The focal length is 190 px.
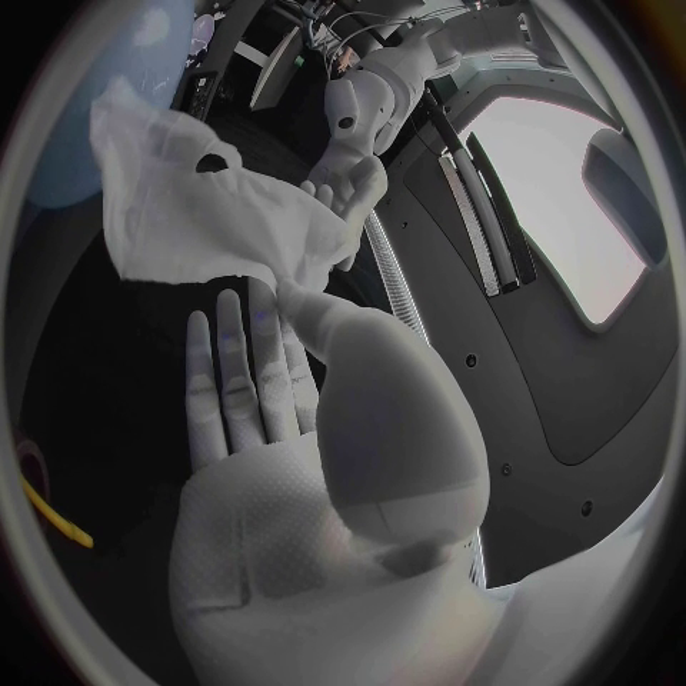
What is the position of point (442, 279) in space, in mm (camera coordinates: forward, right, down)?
(1551, 940, -455)

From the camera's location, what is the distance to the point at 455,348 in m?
1.362

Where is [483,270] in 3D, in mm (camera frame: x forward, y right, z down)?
(378, 355, -140)

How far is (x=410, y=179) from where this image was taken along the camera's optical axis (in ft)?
6.664

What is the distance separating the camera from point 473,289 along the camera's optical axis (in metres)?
1.293

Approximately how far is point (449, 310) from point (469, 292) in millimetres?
212

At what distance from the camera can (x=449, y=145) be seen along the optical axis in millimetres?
392

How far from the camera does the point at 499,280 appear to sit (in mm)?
362

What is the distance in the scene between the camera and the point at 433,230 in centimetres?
168.7

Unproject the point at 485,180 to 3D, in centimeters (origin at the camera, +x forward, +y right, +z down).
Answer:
(34.7, 38.4, -33.8)

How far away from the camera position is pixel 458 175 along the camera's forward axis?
1.305ft

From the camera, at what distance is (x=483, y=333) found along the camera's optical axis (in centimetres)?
119.0

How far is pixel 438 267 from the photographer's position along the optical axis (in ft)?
5.268
